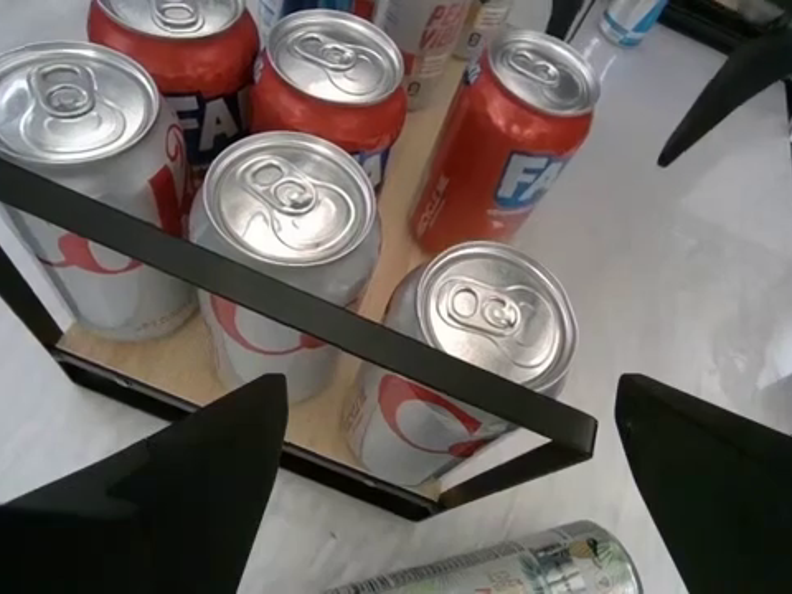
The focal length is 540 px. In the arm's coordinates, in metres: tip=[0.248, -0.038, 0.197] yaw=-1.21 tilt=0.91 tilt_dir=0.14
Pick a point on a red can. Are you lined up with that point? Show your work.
Red can: at (325, 91)
Where the gripper would land if lowered vertically: (314, 530)
Offset right in the picture ≈ -0.029 m (measured in the arm's xy plane; from this camera angle, the point appears right of the landing spot)
Offset up in the picture ≈ 0.130 m
Picture right, in the arm's axes = (cos(yaw), sin(yaw)) = (cos(-1.21), sin(-1.21)) = (0.353, -0.936)
Picture up, in the arm's axes = (-sin(yaw), cos(yaw)) = (0.936, 0.353)
Move = offset right * picture right + offset up * picture up = -0.029 * (0.353, -0.936) + 0.130 * (0.936, 0.353) = (0.111, 0.073) m
Target = tip + move = (0.248, -0.038) + (0.111, 0.073) = (0.359, 0.035) m
Distance to move = sqrt(0.111^2 + 0.073^2) = 0.133 m
Lined up (within 0.02 m)? 0.133 >= 0.02, so no
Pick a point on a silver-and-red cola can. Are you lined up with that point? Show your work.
Silver-and-red cola can: at (480, 304)
Where the gripper would land if lowered vertically: (314, 530)
Offset right in the picture ≈ 0.027 m
Offset up in the picture ≈ 0.046 m
Picture right, in the arm's axes = (cos(yaw), sin(yaw)) = (cos(-1.21), sin(-1.21)) = (0.353, -0.936)
Picture up, in the arm's axes = (-sin(yaw), cos(yaw)) = (0.936, 0.353)
Move = offset right * picture right + offset up * picture up = 0.027 * (0.353, -0.936) + 0.046 * (0.936, 0.353) = (0.053, -0.009) m
Target = tip + move = (0.248, -0.038) + (0.053, -0.009) = (0.301, -0.047) m
Distance to move = sqrt(0.053^2 + (-0.009)^2) = 0.054 m
Lined up (within 0.02 m)? 0.054 >= 0.02, so no
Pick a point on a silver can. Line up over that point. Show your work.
Silver can: at (70, 114)
Where the gripper would land if lowered vertically: (314, 530)
Offset right in the picture ≈ -0.107 m
Offset up in the picture ≈ 0.094 m
Picture right, in the arm's axes = (cos(yaw), sin(yaw)) = (cos(-1.21), sin(-1.21)) = (0.353, -0.936)
Picture up, in the arm's axes = (-sin(yaw), cos(yaw)) = (0.936, 0.353)
Move = offset right * picture right + offset up * picture up = -0.107 * (0.353, -0.936) + 0.094 * (0.936, 0.353) = (0.050, 0.133) m
Target = tip + move = (0.248, -0.038) + (0.050, 0.133) = (0.298, 0.095) m
Distance to move = sqrt(0.050^2 + 0.133^2) = 0.142 m
Lined up already (within 0.02 m)? 0.142 >= 0.02, so no
